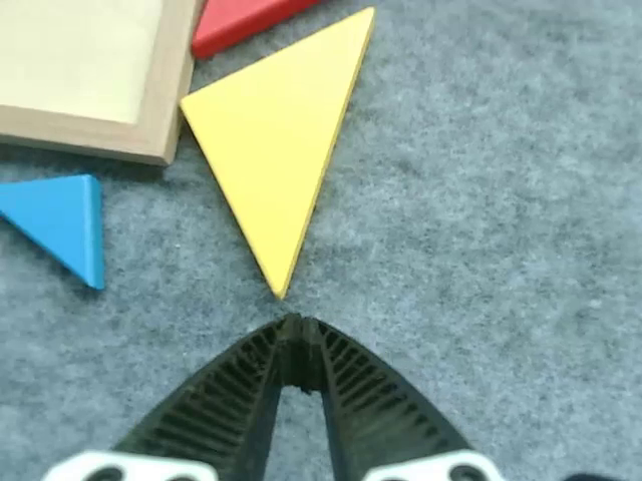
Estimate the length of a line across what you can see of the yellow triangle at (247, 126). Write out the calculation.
Real size ≈ 4.7 cm
Opposite edges: (181, 105), (330, 154)
Size in the image = √((330 − 181)² + (154 − 105)²) = 157 px
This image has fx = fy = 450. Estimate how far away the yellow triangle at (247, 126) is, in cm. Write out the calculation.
Distance from the camera = focal length × real size / size in the image = 450 × 4.7 / 157 = 13.5 cm
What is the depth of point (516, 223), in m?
0.14
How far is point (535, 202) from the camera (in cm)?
14.4
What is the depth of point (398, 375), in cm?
10.0
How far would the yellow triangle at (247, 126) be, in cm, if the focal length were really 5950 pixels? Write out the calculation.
Distance from the camera = focal length × real size / size in the image = 5950 × 4.7 / 157 = 178.1 cm
